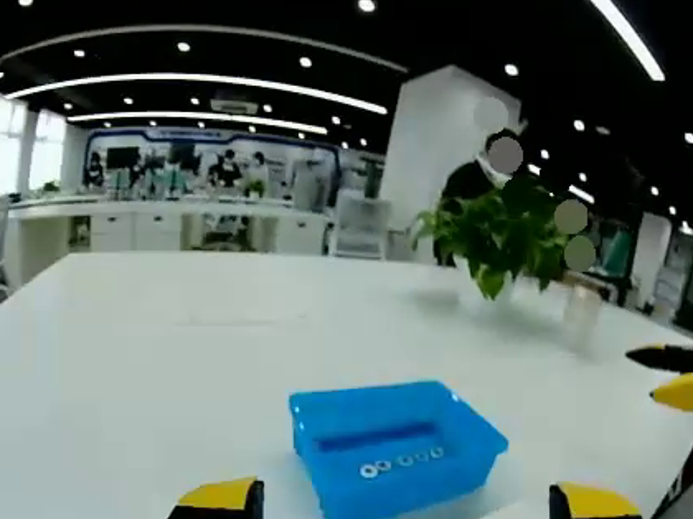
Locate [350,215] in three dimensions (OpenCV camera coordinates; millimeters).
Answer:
(30, -383, 2987)

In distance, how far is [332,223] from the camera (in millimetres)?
3109

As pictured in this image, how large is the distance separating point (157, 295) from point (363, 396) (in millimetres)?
521

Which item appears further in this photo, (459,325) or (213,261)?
(213,261)

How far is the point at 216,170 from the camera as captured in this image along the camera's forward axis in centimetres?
493.1

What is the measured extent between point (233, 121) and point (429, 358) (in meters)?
5.354

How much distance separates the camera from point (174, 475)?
0.749 feet

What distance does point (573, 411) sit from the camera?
0.395 metres

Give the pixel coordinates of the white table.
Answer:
[94,383]

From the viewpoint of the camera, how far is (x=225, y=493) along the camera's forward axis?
8.5 cm

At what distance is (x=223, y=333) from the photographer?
520 mm

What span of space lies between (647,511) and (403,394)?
310 mm

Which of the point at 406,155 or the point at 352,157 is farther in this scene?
the point at 352,157

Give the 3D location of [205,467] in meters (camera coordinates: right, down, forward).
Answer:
(-0.132, 0.171, 0.247)

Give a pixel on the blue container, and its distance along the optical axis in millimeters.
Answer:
[391, 448], 300 millimeters

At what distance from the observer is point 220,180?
4.952m

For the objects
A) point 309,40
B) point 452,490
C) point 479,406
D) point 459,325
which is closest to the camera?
point 452,490

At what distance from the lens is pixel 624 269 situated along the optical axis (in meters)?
1.453

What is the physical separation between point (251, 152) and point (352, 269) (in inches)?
177.30
